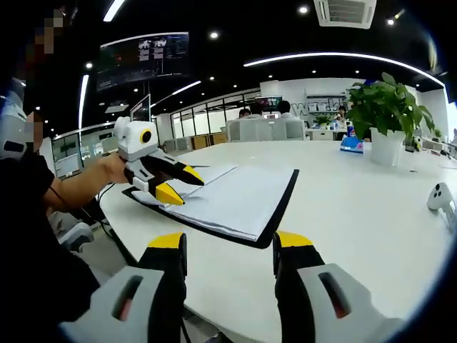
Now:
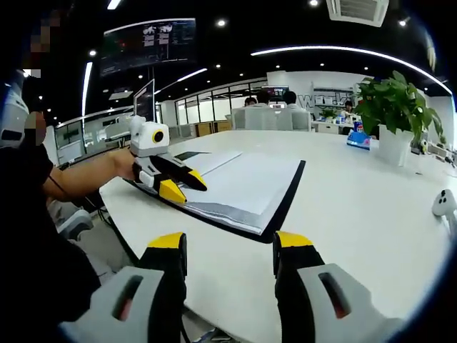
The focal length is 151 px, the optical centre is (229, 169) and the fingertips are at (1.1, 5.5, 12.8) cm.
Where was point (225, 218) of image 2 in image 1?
[222, 227]
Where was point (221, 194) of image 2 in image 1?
[218, 207]
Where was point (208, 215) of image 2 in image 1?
[207, 225]
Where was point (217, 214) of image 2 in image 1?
[215, 224]
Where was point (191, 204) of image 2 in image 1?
[190, 215]
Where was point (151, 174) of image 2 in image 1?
[144, 180]
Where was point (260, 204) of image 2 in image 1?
[255, 214]
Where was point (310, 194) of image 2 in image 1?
[303, 202]
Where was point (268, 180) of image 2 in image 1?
[262, 190]
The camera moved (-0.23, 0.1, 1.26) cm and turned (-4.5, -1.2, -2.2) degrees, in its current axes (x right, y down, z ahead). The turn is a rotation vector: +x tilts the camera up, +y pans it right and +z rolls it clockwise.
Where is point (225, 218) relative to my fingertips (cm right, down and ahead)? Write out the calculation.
Same point in image 1: (222, 227)
Lens distortion: small
With the camera's turn undone = (222, 227) rotated by (4.5, 1.2, 2.2) degrees = (223, 213)
Disparity in y = 213 - 218 = -5 px, too small to triangulate
Depth ≈ 19.2 cm
Right of the camera ≈ -0.5 cm
Down from the camera ≈ 6.5 cm
From the fingertips = (right, down, depth) - fingertips = (-0.5, 6.5, 19.2) - (1.1, 5.5, 12.8) = (-1.6, 1.0, 6.4) cm
If I closed now, would that point be between the fingertips? no
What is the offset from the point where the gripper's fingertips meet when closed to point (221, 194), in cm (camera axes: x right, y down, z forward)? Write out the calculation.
Same point in image 1: (218, 207)
Lens distortion: small
With the camera's turn undone = (218, 207) rotated by (4.5, 1.2, 2.2) degrees = (220, 194)
Disparity in x = 220 - 221 = -1 px, too small to triangulate
Depth ≈ 25.5 cm
Right of the camera ≈ -1.3 cm
Down from the camera ≈ 4.4 cm
From the fingertips = (right, down, depth) - fingertips = (-1.3, 4.4, 25.5) - (1.1, 5.5, 12.8) = (-2.4, -1.1, 12.7) cm
If I closed now, would that point be between the fingertips? no
